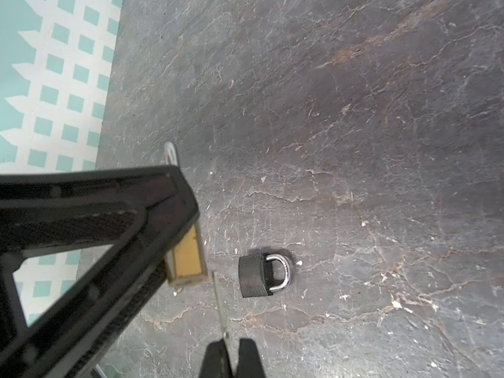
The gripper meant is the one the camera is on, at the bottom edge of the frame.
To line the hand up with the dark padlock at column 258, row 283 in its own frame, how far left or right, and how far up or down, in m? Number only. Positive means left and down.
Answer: -0.022, 0.095
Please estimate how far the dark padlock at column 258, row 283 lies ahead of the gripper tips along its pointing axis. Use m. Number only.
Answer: 0.131
